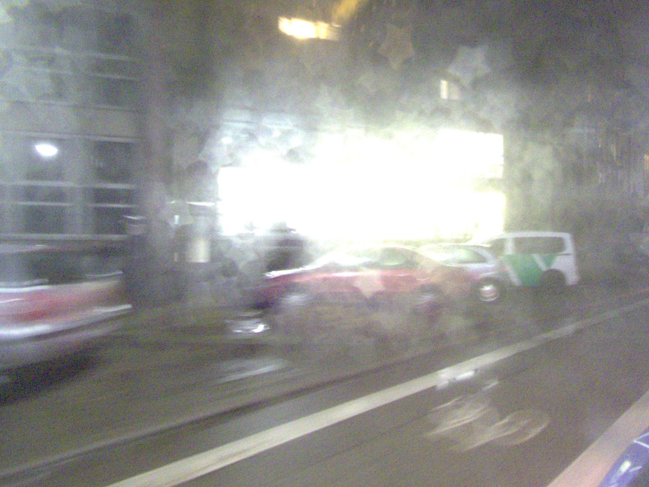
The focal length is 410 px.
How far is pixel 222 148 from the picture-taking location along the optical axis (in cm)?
1648

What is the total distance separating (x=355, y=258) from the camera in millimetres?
8179

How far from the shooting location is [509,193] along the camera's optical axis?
26305 mm

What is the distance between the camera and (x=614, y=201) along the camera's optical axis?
32899 mm

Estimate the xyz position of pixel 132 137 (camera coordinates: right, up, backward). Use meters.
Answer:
(-5.75, 3.05, -12.16)

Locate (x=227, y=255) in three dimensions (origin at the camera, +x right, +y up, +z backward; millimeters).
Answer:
(-2898, -336, -12193)

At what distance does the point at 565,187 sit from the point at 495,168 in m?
8.56

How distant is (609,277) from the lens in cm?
1430

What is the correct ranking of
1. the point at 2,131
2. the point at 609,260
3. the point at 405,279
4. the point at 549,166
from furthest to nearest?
the point at 549,166
the point at 609,260
the point at 2,131
the point at 405,279

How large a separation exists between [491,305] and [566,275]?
3739mm

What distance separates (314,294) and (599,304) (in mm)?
7035

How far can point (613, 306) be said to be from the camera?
380 inches

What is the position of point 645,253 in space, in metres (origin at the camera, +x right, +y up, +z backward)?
(12.96, -0.41, -16.86)

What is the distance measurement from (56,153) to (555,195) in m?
30.9

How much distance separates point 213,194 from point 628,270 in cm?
1542

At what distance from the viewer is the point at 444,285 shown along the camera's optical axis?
800 cm

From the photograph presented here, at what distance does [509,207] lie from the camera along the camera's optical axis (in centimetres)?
2632

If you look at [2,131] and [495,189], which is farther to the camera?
[495,189]

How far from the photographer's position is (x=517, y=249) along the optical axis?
1218 centimetres

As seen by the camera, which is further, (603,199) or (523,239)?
(603,199)

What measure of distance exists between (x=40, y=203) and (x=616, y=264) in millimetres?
18975

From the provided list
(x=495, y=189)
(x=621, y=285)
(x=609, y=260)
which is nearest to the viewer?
(x=621, y=285)

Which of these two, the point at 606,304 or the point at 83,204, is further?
the point at 83,204
